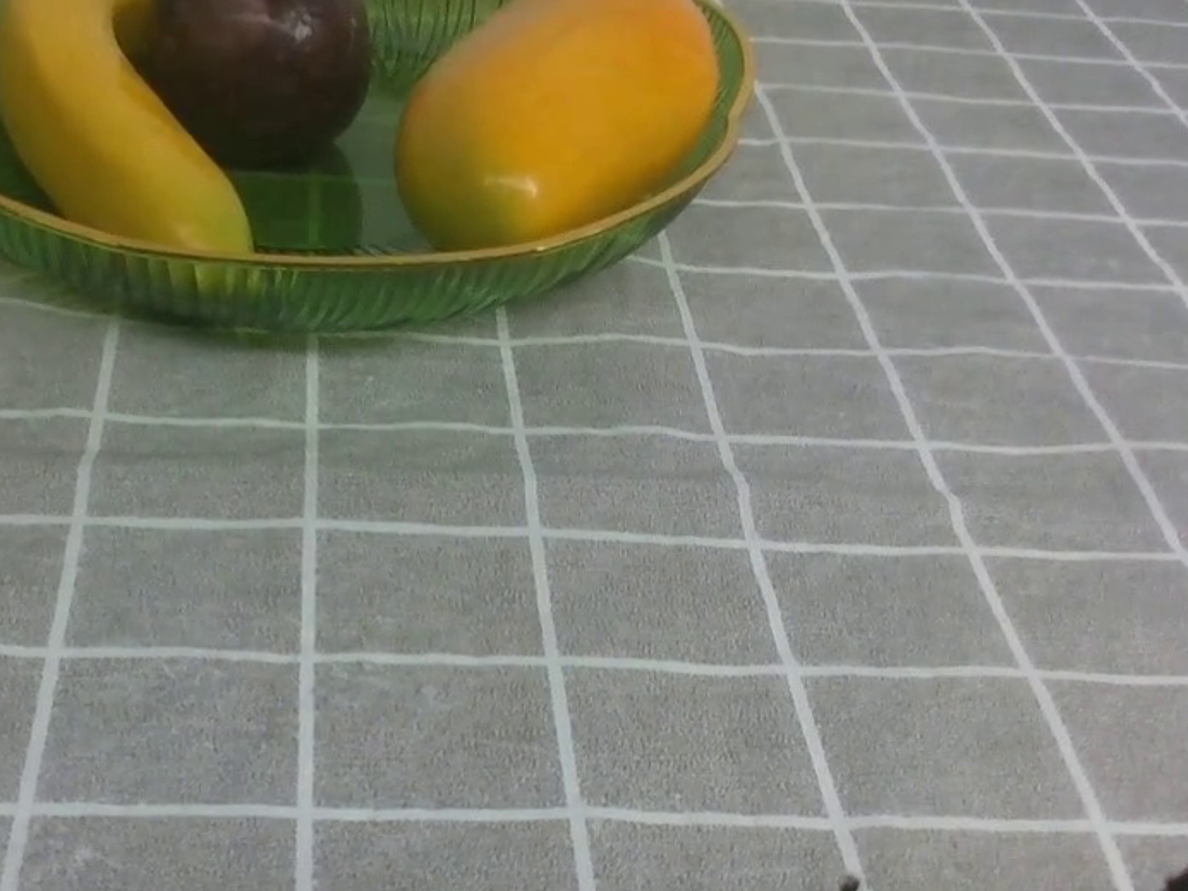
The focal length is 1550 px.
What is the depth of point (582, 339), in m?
0.391
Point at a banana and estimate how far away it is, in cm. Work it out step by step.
Position in the image: (119, 165)
Opposite edges: (28, 168), (166, 107)
Size in pixels = √((166 - 28)² + (168 - 107)²) = 151 px
Real size ≈ 3.9 cm
Depth = focal length · real size / size in pixels = 1550 · 3.9 / 151 = 40.0 cm
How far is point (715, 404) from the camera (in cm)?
37.6
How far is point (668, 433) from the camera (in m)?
0.365
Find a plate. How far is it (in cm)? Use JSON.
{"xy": [340, 273], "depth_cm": 35.4}
